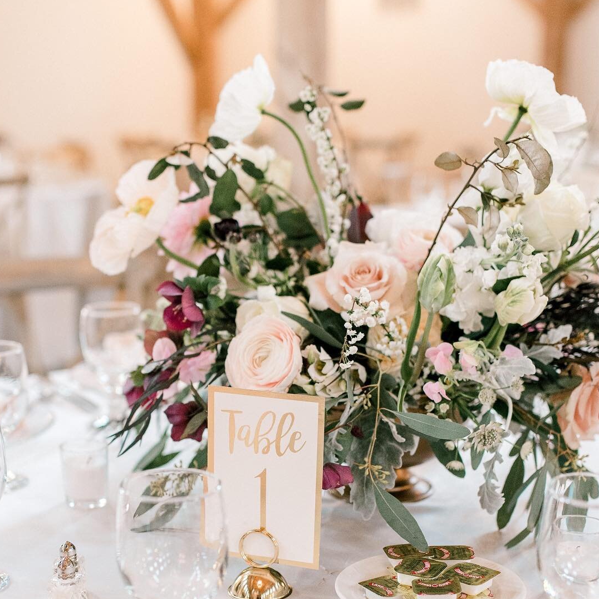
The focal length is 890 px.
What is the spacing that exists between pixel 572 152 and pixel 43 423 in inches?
32.5

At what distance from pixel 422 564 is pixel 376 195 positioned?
20.0 feet

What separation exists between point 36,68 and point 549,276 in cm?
698

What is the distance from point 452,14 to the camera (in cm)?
839

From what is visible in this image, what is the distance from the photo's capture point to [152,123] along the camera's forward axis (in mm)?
8704

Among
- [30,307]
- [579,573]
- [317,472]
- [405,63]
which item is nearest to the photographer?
[579,573]

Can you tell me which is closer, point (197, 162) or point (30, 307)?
point (197, 162)

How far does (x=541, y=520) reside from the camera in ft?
2.56

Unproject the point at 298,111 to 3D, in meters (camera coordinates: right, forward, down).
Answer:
(0.00, 1.02, -0.22)

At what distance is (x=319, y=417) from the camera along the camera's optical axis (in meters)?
0.84

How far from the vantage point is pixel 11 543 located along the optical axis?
975mm

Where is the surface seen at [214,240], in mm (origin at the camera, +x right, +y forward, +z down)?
(-101, 1050, -69)

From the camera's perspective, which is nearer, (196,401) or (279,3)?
(196,401)

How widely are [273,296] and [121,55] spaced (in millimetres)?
7813

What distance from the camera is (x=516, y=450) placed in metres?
0.93

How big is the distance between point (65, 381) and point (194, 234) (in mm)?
646

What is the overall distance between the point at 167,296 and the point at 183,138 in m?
7.95

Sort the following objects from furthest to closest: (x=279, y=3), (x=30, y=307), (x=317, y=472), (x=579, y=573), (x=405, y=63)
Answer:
(x=405, y=63) → (x=30, y=307) → (x=279, y=3) → (x=317, y=472) → (x=579, y=573)

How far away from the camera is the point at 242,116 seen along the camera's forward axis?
3.25ft

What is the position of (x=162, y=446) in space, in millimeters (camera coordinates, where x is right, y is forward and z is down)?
(-159, 1030, 171)

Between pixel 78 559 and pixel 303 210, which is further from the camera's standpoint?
pixel 303 210

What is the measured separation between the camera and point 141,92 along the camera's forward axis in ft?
28.0

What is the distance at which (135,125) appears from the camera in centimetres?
846
